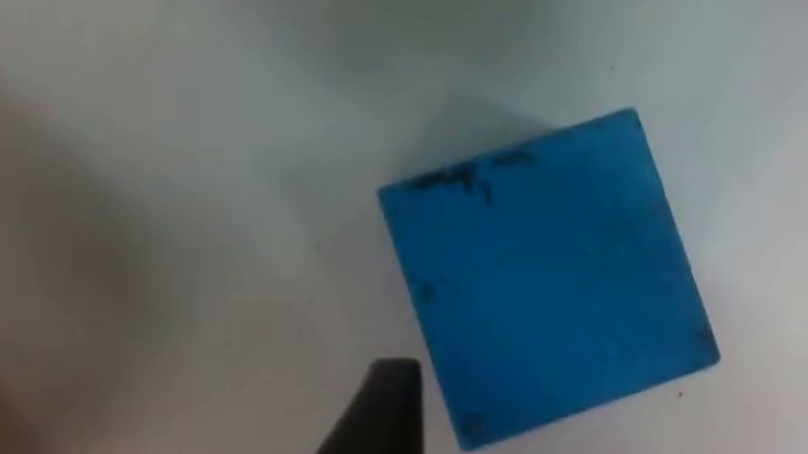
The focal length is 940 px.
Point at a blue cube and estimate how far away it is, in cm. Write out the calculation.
Pixel: (555, 293)
Endpoints: (420, 321), (677, 235)
Apparent size = √((677 − 420)² + (321 − 235)²) = 271 px
Real size ≈ 4.8 cm
Distance = focal length × real size / apparent size = 940 × 4.8 / 271 = 16.6 cm
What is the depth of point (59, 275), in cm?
20.8
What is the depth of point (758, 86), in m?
0.221
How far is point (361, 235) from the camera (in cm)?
21.3
